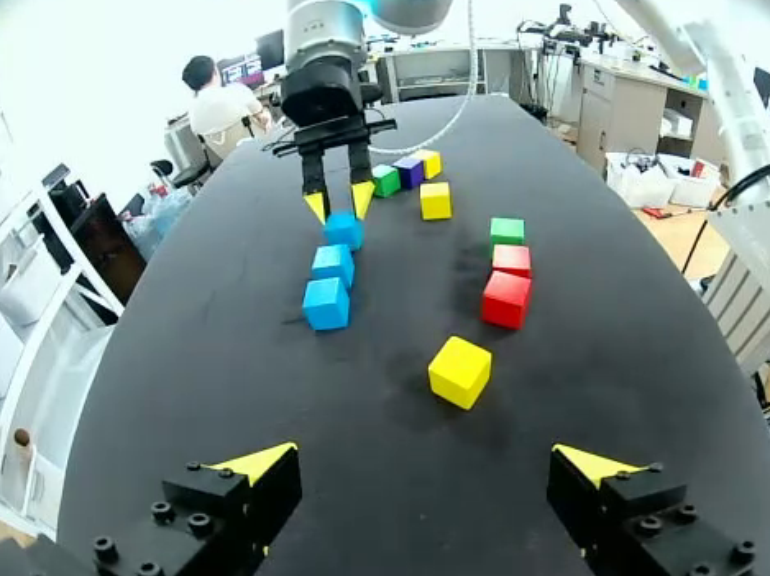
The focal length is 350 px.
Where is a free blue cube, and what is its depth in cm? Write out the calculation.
Location: (325, 304)
Endpoints: (321, 279), (331, 329)
Span in the image = sqrt((331 - 321)^2 + (329 - 279)^2) = 51 px
True span: about 4.2 cm
Depth = focal length * true span / span in the image = 350 * 4.2 / 51 = 28.8 cm
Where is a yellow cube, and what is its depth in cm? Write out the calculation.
Location: (460, 370)
Endpoints: (444, 398), (473, 345)
Span in the image = sqrt((473 - 444)^2 + (398 - 345)^2) = 60 px
True span: about 4.0 cm
Depth = focal length * true span / span in the image = 350 * 4.0 / 60 = 23.3 cm
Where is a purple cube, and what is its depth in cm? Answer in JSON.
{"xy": [409, 168], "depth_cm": 39.7}
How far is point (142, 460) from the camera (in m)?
0.21
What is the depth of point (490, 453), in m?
0.20
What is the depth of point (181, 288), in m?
0.35
